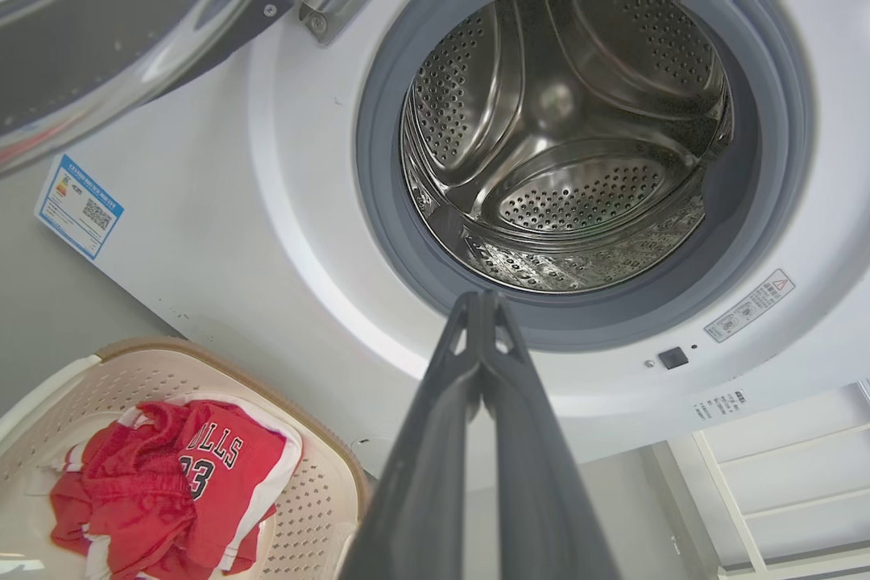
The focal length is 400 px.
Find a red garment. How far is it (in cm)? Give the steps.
Pixel: (185, 464)
Edge pixels: (75, 447), (257, 527)
Span in pixels = sqrt((257 - 75)**2 + (527 - 447)**2) = 199 px
Actual span ~ 17.7 cm
Distance = focal length * actual span / span in pixels = 400 * 17.7 / 199 = 35.6 cm
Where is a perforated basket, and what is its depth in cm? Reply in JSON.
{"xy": [146, 369], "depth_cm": 36.0}
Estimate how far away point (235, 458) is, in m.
0.36
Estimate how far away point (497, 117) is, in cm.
66.1
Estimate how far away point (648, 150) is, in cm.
66.3
